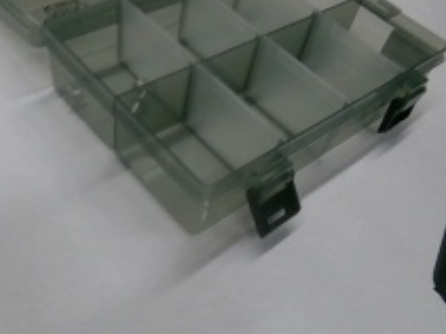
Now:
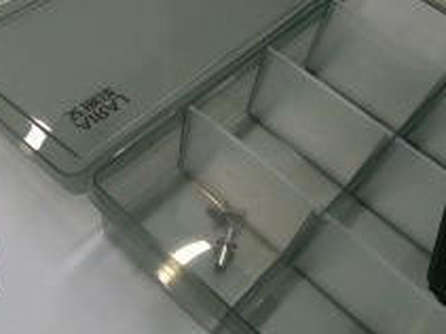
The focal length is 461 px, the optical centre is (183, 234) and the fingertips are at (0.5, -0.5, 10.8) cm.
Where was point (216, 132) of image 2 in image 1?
[142, 21]
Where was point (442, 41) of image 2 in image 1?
out of view
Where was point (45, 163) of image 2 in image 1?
[16, 21]
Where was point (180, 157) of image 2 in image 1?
[119, 51]
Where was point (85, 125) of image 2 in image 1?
[53, 15]
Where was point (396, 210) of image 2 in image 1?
[277, 107]
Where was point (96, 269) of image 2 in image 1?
[42, 106]
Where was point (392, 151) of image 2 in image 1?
[267, 53]
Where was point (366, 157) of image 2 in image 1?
[237, 45]
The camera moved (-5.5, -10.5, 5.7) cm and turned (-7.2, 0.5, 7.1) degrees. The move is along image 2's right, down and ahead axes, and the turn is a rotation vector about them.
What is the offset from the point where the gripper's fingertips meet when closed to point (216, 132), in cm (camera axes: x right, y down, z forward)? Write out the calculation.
In image 1: (142, 21)
Lens distortion: small
Corrected for the turn = (142, 21) rotated by (7.2, -0.5, -7.1) degrees = (103, -47)
Parallax in y = -47 - 132 = -179 px
Pixels from centre = -47 - 234 = -281 px
Depth = (focal length * move down - pixels from centre * move ahead) / parallax = (461 * (-10.5) - (-281) * 5.7) / (-179) = (-4840.5 - (-1601.7)) / (-179) = -3238.8 / (-179) = 18.1 cm
Right of the camera = (x - centre x) * depth / focal length = (216 - 183) * 18.1 / 461 = 1.3 cm
Down from the camera = (y - centre y) * depth / focal length = (132 - 234) * 18.1 / 461 = -4.0 cm
From the fingertips = (right, down, depth) - fingertips = (1.3, -4.0, 18.1) - (0.5, -0.5, 10.8) = (0.8, -3.5, 7.3) cm
Between the fingers? no
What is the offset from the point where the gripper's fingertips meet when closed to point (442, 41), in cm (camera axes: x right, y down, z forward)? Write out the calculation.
In image 1: out of view, so can't triangulate
Estimated depth ≈ 22.9 cm
Right of the camera ≈ 13.0 cm
Down from the camera ≈ -9.7 cm
From the fingertips = (right, down, depth) - fingertips = (13.0, -9.7, 22.9) - (0.5, -0.5, 10.8) = (12.5, -9.2, 12.1) cm
Between the fingers? no
